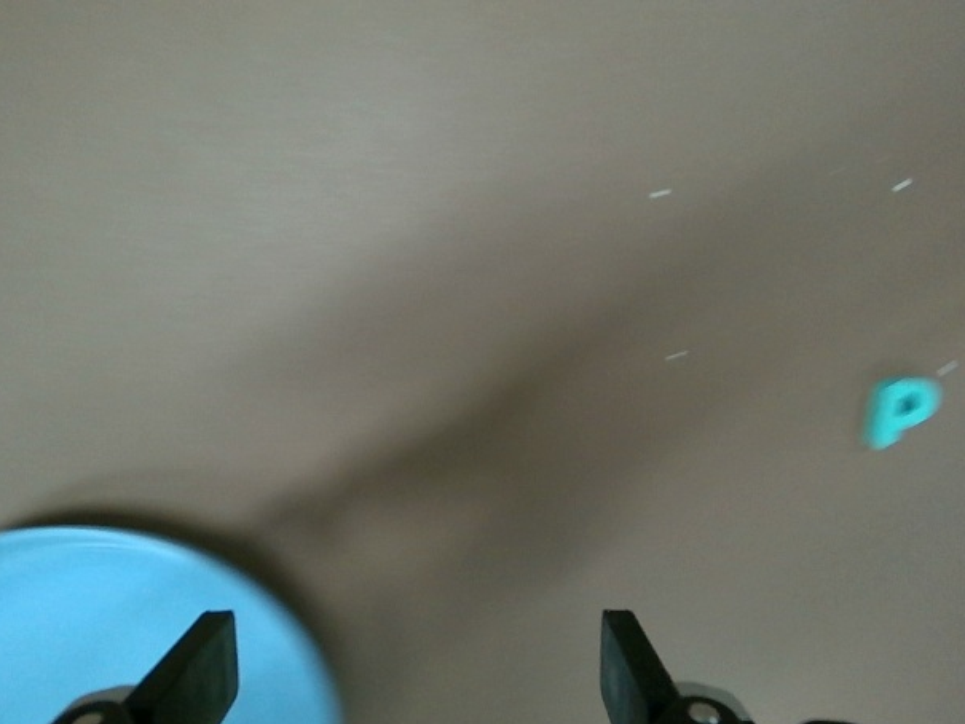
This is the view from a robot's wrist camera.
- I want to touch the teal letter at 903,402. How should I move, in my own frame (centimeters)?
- 21.6 cm to the right, 4.6 cm up, 12.4 cm forward.
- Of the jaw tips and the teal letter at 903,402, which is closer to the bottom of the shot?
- The jaw tips.
